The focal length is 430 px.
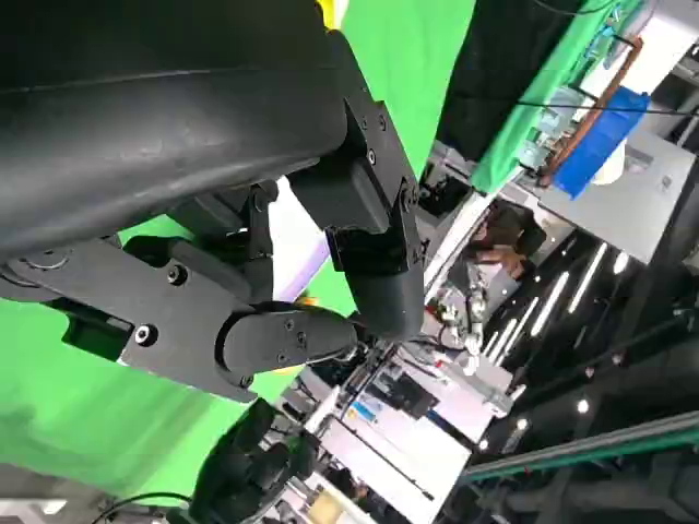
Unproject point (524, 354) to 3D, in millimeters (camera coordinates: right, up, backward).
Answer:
(2277, -1224, -5773)

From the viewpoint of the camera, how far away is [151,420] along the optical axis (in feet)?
1.244

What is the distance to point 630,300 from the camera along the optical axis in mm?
4607

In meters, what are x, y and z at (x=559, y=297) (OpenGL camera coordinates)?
(2.728, -0.453, -5.728)

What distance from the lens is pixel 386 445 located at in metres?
3.285

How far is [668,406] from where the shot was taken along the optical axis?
11.645ft

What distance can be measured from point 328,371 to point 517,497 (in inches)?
112.00

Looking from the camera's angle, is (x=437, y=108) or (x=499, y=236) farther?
(x=499, y=236)

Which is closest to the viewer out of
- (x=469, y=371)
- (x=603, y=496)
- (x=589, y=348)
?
(x=469, y=371)

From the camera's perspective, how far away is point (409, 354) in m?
3.055

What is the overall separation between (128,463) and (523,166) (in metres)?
1.006

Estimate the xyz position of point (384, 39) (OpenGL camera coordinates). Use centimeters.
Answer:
(2.4, 18.4, -35.0)

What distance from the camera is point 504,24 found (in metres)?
0.788

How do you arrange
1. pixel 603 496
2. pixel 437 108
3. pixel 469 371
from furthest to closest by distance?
pixel 603 496
pixel 469 371
pixel 437 108

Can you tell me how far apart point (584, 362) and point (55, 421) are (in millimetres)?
5352

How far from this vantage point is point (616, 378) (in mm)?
4277

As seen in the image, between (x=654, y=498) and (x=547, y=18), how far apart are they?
3.761 meters

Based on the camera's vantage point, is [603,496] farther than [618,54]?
Yes

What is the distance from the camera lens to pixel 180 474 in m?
0.548

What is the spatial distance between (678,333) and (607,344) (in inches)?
36.39

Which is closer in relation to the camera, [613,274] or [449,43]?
[449,43]

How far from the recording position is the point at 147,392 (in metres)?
0.343

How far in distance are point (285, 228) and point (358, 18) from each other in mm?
175
